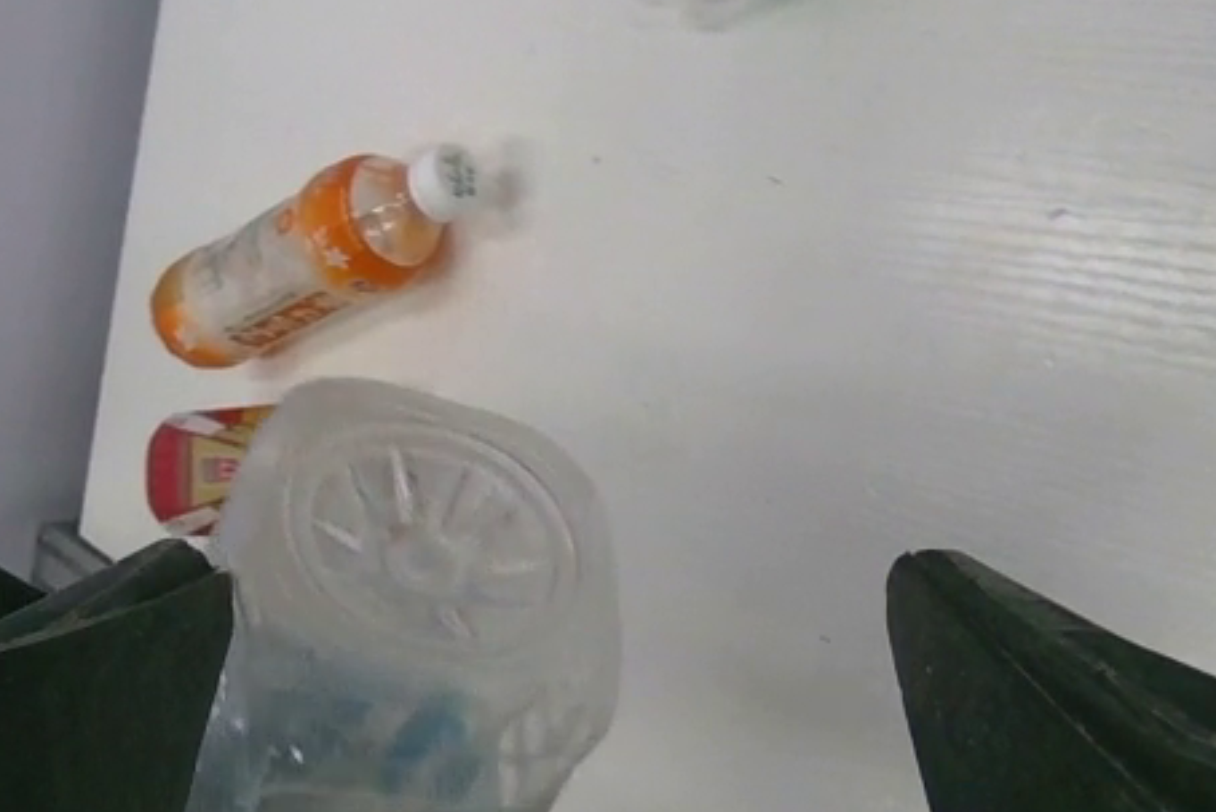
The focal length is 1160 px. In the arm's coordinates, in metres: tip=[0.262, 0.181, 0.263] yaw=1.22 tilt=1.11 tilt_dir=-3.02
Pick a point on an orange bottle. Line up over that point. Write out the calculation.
Orange bottle: pixel (306, 258)
Going straight down, the gripper lands at: (1158, 513)
Offset right in the picture ≈ -0.343 m
Offset up in the picture ≈ 0.108 m
Picture right, in the arm's axes = (cos(yaw), sin(yaw)) = (cos(1.22), sin(1.22)) = (0.344, 0.939)
Picture up, in the arm's axes = (-sin(yaw), cos(yaw)) = (-0.939, 0.344)
Move = offset right · picture right + offset up · picture up = -0.343 · (0.344, 0.939) + 0.108 · (-0.939, 0.344) = (-0.219, -0.285) m
New position = tip + move = (0.262, 0.181) + (-0.219, -0.285) = (0.043, -0.104) m
Distance to move = √((-0.219)² + (-0.285)²) = 0.359 m
Lined up already (within 0.02 m)? 0.359 ≥ 0.02, so no
